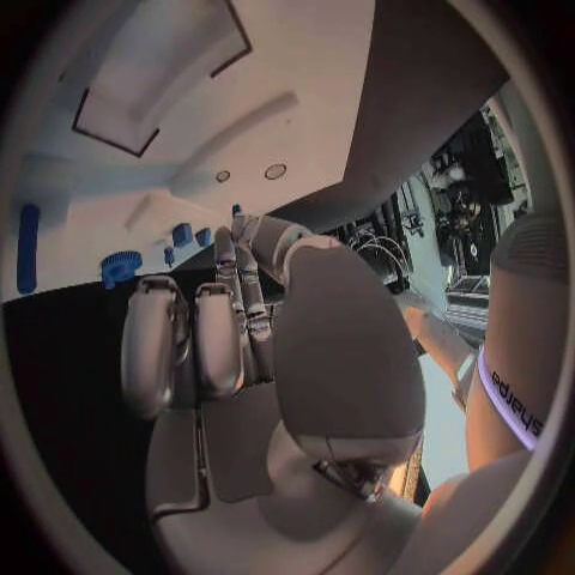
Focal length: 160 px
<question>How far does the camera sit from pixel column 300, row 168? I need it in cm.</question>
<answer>15.7 cm</answer>
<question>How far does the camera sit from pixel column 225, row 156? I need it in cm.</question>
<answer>10.3 cm</answer>
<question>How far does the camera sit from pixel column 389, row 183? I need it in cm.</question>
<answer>28.2 cm</answer>
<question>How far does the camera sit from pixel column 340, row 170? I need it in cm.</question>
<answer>19.0 cm</answer>
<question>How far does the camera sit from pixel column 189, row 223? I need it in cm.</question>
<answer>16.9 cm</answer>
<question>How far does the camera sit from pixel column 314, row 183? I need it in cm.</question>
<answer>20.5 cm</answer>
